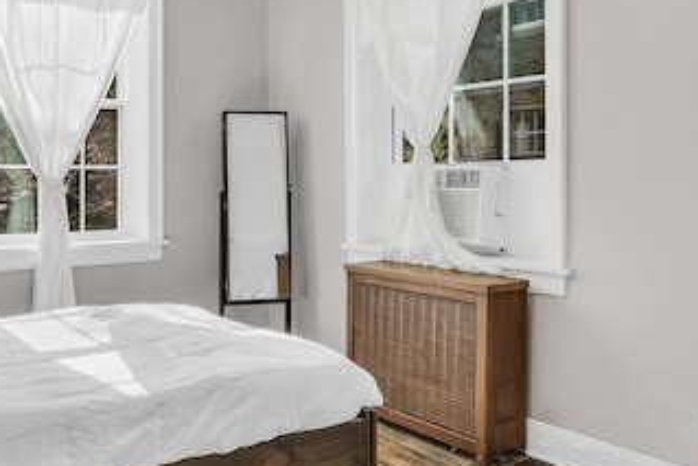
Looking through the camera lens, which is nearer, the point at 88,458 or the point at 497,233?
the point at 88,458

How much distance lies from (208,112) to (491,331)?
7.33 feet

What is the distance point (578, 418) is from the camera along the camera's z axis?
3.23 meters

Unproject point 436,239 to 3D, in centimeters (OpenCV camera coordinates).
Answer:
(40, 2, 365)

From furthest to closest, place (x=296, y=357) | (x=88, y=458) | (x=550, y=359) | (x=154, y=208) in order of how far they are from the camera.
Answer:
(x=154, y=208), (x=550, y=359), (x=296, y=357), (x=88, y=458)

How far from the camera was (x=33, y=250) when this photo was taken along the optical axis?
3852 millimetres

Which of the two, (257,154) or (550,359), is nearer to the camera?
(550,359)

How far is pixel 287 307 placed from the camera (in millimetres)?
4548

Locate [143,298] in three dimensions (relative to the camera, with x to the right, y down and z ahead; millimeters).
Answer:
(-1191, 377, 4321)

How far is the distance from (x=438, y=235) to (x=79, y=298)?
1.96 m

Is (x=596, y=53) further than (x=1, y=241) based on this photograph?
No

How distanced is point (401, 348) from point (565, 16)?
5.31ft

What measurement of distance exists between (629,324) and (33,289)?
111 inches

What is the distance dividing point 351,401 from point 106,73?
2368 mm

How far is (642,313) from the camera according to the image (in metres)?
2.99

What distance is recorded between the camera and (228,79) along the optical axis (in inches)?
181

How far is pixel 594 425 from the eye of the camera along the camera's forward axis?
3.18 metres

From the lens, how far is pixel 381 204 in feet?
13.6

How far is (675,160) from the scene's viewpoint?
9.36ft

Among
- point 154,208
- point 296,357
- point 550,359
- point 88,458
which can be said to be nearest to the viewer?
point 88,458

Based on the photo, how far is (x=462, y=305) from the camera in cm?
329

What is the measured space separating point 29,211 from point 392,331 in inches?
79.2

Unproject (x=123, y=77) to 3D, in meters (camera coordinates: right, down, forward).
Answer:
(-1.32, -0.91, 4.28)
